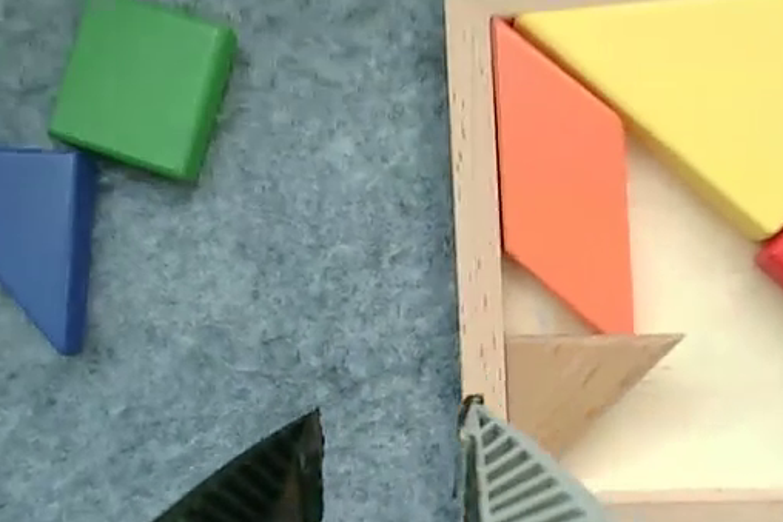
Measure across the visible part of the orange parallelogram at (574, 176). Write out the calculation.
Physical size ≈ 2.5 cm
Edge pixels: (500, 179), (626, 174)
Size in pixels = sqrt((626 - 500)^2 + (179 - 174)^2) = 126 px
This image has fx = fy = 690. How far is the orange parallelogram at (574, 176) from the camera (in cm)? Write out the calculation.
Depth = focal length * physical size / size in pixels = 690 * 2.5 / 126 = 13.7 cm
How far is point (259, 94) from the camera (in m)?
0.163
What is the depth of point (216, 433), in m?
0.166
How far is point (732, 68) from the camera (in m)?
0.140
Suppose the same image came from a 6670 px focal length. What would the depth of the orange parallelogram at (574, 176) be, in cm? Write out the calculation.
Depth = focal length * physical size / size in pixels = 6670 * 2.5 / 126 = 132.3 cm
